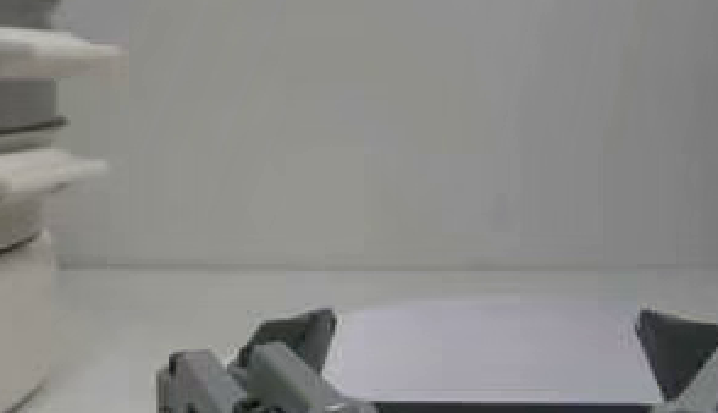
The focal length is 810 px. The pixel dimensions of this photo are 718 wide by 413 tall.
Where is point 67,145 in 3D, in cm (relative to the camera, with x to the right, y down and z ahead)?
(-25.5, -5.6, 74.6)

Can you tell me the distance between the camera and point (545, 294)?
0.637m

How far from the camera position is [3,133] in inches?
15.67

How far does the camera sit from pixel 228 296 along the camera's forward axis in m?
0.650

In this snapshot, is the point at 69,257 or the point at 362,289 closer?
the point at 362,289

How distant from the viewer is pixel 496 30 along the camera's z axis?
680 mm

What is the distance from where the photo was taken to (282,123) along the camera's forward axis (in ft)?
2.356

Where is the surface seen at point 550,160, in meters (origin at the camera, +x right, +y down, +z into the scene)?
(0.169, -0.041, 0.697)

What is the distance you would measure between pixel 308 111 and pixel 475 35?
0.159 meters

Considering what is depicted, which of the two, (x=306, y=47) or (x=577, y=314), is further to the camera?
(x=306, y=47)

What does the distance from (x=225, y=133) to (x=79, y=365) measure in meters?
0.274

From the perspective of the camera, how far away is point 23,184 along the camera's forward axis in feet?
1.221

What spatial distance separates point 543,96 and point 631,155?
0.094 m

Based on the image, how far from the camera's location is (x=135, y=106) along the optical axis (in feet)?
2.400

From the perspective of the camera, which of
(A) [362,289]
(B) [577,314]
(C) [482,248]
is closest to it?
(B) [577,314]

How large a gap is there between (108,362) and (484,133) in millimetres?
355

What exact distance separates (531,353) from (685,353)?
28.8cm

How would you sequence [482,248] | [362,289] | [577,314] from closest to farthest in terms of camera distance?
[577,314] → [362,289] → [482,248]

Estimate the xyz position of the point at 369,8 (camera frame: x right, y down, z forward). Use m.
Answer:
(0.011, -0.170, 0.689)

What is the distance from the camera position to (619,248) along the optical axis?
70.5 cm

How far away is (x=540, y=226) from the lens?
709 mm

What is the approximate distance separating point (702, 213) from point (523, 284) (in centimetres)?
17.9
